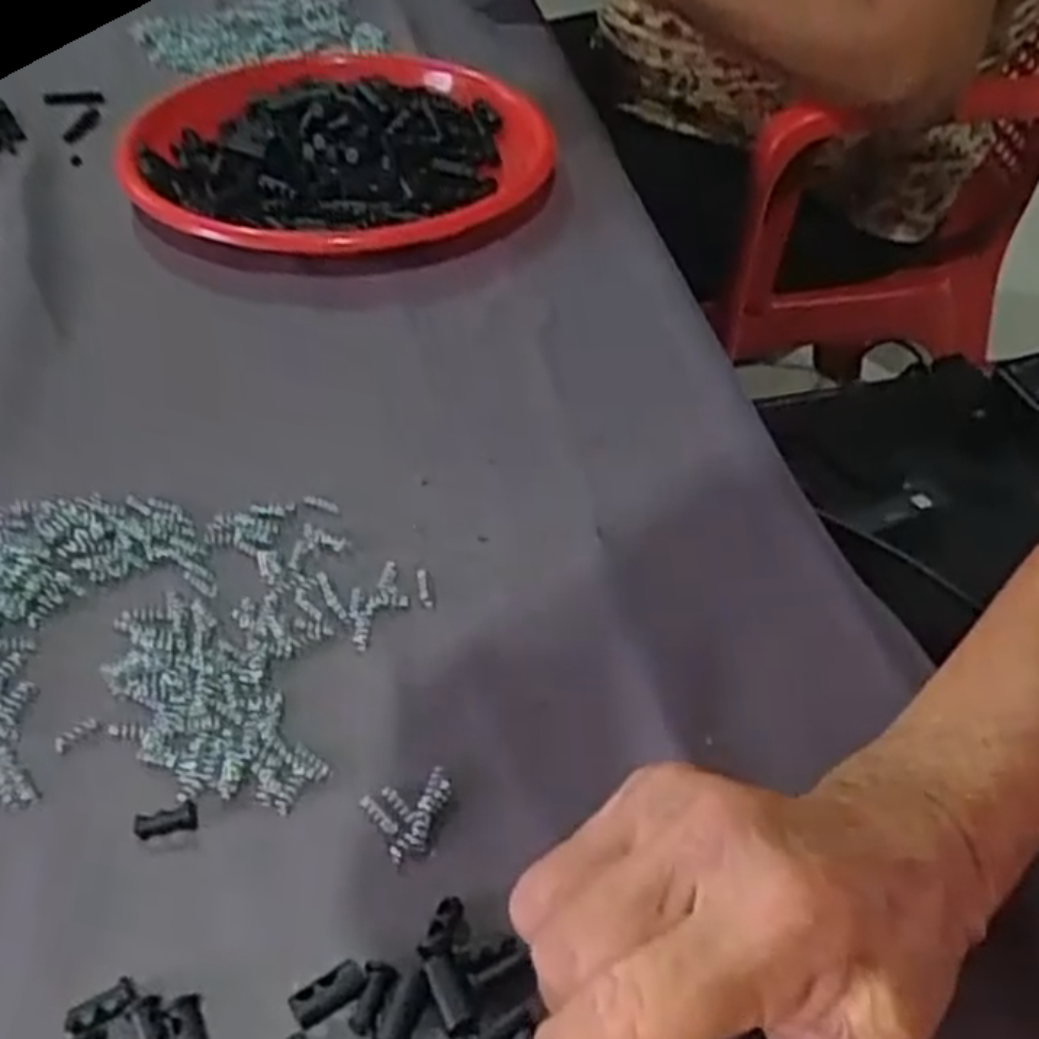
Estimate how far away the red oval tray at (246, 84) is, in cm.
58.4
